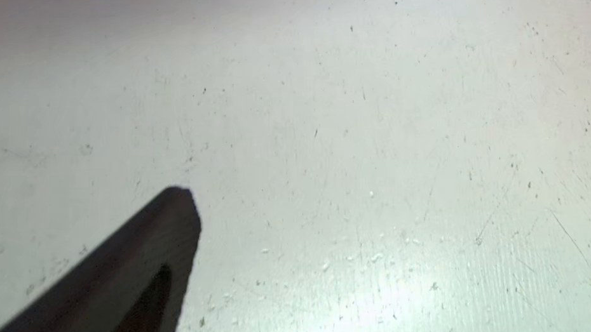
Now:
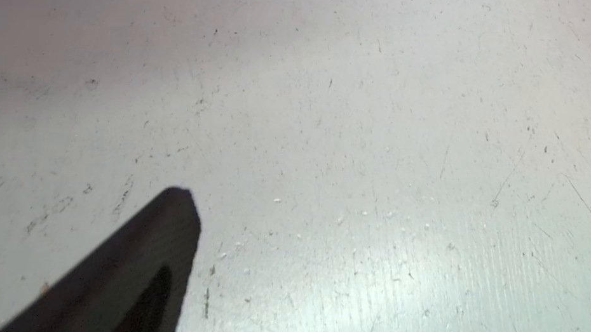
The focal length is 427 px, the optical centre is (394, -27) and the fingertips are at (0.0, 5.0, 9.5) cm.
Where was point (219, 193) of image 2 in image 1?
[208, 247]
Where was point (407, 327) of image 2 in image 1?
out of view
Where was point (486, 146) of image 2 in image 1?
[470, 185]
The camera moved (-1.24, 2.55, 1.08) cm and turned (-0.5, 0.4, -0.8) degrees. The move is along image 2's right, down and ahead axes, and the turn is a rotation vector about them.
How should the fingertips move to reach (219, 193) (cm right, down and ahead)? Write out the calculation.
Match in image 1: (208, 247)
Lens distortion: small, but non-square pixels can throw off triangulation
Estimated depth ≈ 18.8 cm
Right of the camera ≈ -7.7 cm
Down from the camera ≈ 9.1 cm
Offset = (right, down, depth) − fingertips = (-7.7, 9.1, 18.8) − (0.0, 5.0, 9.5) = (-7.7, 4.1, 9.3) cm
Is that point where the fingertips would close? no
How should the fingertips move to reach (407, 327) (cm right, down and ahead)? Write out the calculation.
Match in image 1: out of view, so can't triangulate
Estimated depth ≈ 21.9 cm
Right of the camera ≈ 0.7 cm
Down from the camera ≈ 17.1 cm
Offset = (right, down, depth) − fingertips = (0.7, 17.1, 21.9) − (0.0, 5.0, 9.5) = (0.7, 12.1, 12.4) cm
Is that point where the fingertips would close? no
